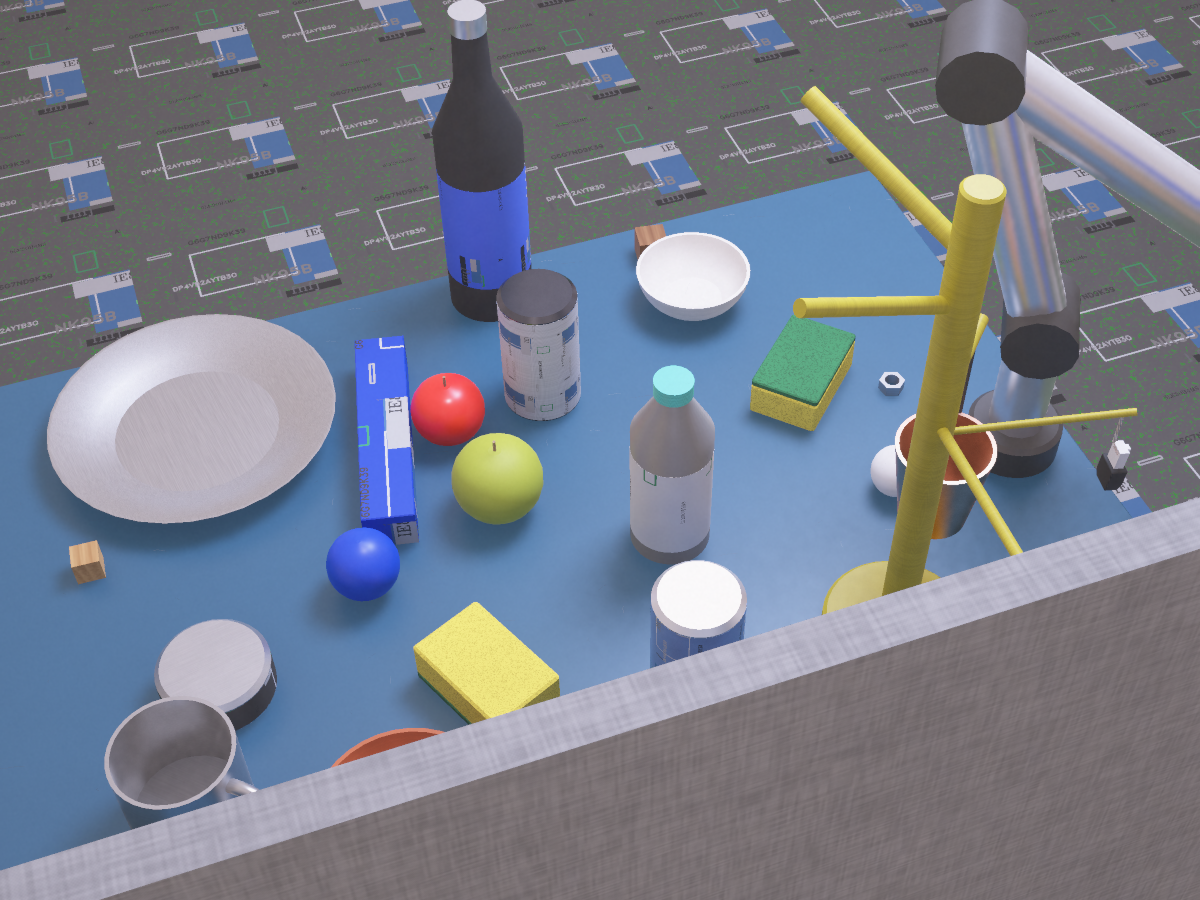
Query: How far is the mug located at column 175, row 760 from pixel column 13, row 418? Measure in centimetres.
Result: Roughly 39.8 cm
Query: What's the distance to pixel column 194, row 649 from the camera position? Measure in centimetres.
Result: Roughly 119.1 cm
Query: camera to the ball located at column 363, row 564 distance pls
Measure in centimetres.
Result: Roughly 122.2 cm
Query: depth from camera for the cube located at column 87, row 562
Measure in centimetres.
Result: Roughly 126.4 cm
Query: How much distance lies between the cube located at column 87, row 562 and the ball located at column 363, row 564, point to point? Measure in centimetres.
Result: Roughly 22.6 cm
Query: How distant is the plug located at column 1113, row 466 from pixel column 194, row 649? Measure in centimetres.
Result: Roughly 66.2 cm
